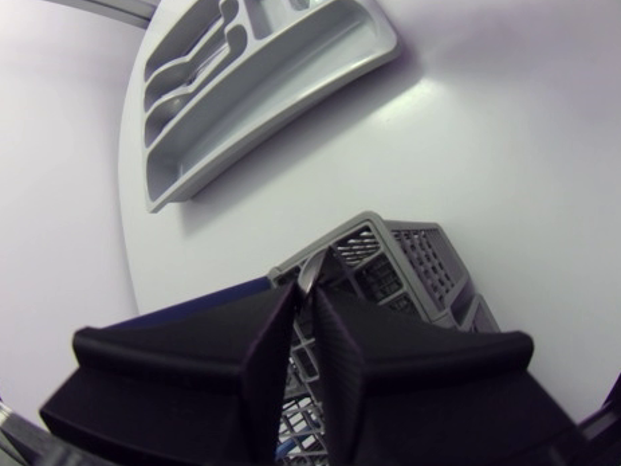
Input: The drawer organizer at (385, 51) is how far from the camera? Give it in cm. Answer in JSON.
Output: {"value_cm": 19}
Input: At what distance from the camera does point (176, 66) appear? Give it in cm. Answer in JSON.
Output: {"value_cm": 38}
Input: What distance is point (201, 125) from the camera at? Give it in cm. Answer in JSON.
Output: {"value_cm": 35}
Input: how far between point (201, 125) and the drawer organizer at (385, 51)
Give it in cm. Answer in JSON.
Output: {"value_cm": 25}
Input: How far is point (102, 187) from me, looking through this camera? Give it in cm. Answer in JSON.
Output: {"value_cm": 59}
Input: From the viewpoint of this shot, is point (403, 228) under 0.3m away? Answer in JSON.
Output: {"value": true}
